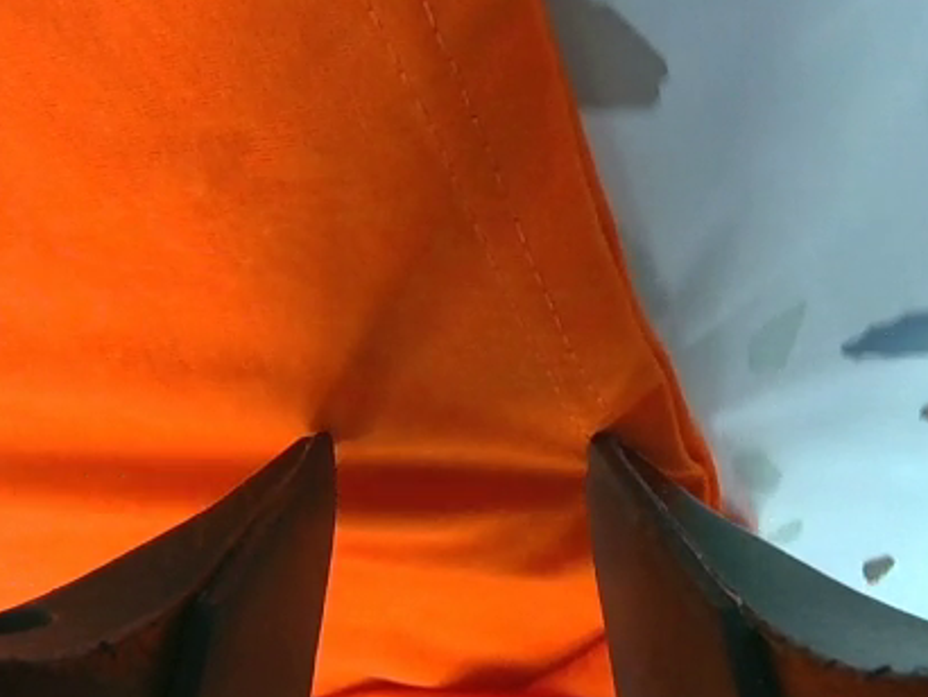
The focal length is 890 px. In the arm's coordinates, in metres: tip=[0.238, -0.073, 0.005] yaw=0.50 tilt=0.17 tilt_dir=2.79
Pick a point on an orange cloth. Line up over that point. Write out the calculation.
Orange cloth: pixel (157, 150)
Spot straight below the gripper: (460, 453)
Error right in the image ≈ -0.038 m
Error up in the image ≈ 0.056 m
Image right, in the arm's axes = (cos(yaw), sin(yaw)) = (cos(0.50), sin(0.50)) = (0.878, 0.479)
Image up, in the arm's axes = (-sin(yaw), cos(yaw)) = (-0.479, 0.878)
Move = error right × image right + error up × image up = -0.038 × (0.878, 0.479) + 0.056 × (-0.479, 0.878) = (-0.060, 0.031) m
New position = tip + move = (0.238, -0.073) + (-0.060, 0.031) = (0.178, -0.042) m
Distance to move = √((-0.060)² + 0.031²) = 0.068 m
Lined up before moving (within 0.02 m)? 0.068 ≥ 0.02, so no
